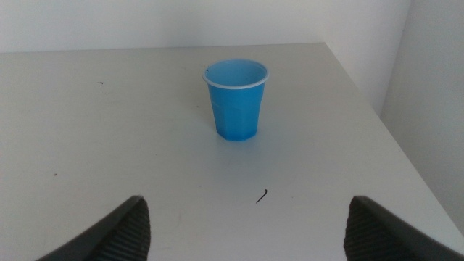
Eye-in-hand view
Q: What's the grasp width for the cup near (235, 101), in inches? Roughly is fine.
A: Approx. 2 in.
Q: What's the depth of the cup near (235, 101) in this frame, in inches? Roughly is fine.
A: Approx. 13 in.
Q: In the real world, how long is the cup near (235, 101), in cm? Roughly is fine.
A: Approx. 9 cm.
